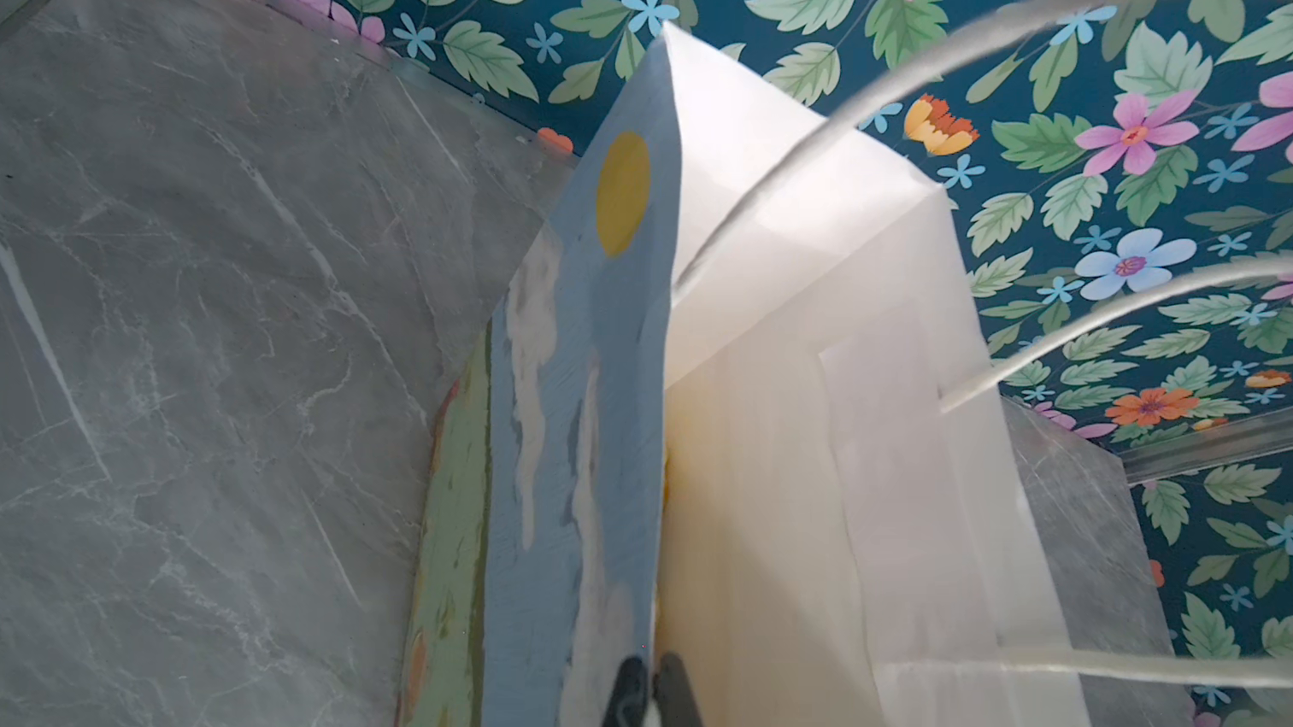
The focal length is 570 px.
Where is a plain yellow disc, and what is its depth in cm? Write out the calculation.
Pixel: (623, 178)
Endpoints: (615, 256), (630, 131)
Size in the image = √((630 - 615)² + (256 - 131)²) = 126 px
Actual size ≈ 3.3 cm
Depth = focal length · actual size / size in the image = 570 · 3.3 / 126 = 14.9 cm
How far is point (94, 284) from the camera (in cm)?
29.1
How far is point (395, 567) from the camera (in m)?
0.308
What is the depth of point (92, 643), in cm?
24.3
